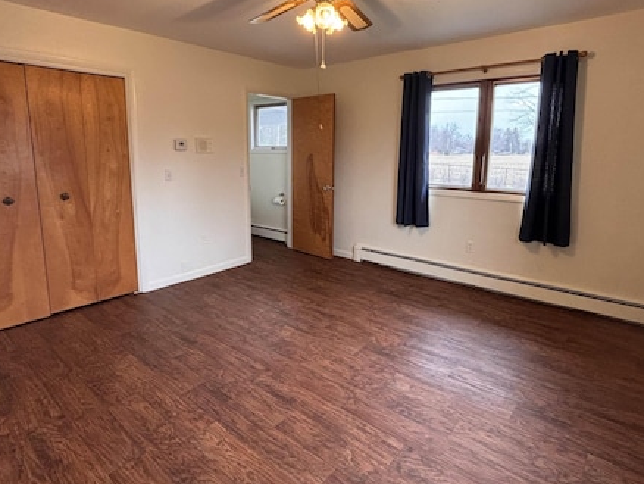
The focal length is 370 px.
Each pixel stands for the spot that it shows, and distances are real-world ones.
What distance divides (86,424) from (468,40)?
398 centimetres

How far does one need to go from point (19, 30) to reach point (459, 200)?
152 inches

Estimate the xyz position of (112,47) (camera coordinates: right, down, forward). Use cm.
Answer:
(-175, -164, 293)

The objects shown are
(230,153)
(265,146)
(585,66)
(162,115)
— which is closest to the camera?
(585,66)

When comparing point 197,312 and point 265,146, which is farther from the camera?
point 265,146

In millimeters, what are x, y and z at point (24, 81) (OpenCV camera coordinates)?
(-2170, -1182, 2578)

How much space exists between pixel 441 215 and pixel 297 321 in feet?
6.11

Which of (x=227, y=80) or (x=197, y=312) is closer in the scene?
(x=197, y=312)

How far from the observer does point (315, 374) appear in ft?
7.61

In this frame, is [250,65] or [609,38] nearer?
[609,38]

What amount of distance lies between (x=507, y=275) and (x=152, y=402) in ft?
9.96

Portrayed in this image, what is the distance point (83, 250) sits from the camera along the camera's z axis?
312 centimetres

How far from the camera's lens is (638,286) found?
288cm

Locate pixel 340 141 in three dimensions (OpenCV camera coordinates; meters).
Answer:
(0.23, -1.25, 4.41)

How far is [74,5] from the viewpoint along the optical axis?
246 cm

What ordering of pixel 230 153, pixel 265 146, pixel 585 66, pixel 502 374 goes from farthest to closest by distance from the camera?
pixel 265 146 → pixel 230 153 → pixel 585 66 → pixel 502 374

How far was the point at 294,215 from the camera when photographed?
4.90 metres

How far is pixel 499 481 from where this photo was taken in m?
1.62

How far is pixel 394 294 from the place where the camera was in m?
3.53

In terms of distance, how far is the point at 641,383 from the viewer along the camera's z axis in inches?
88.2

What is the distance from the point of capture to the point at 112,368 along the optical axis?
235 centimetres

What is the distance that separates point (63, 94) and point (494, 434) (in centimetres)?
364

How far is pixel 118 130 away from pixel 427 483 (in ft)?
10.8
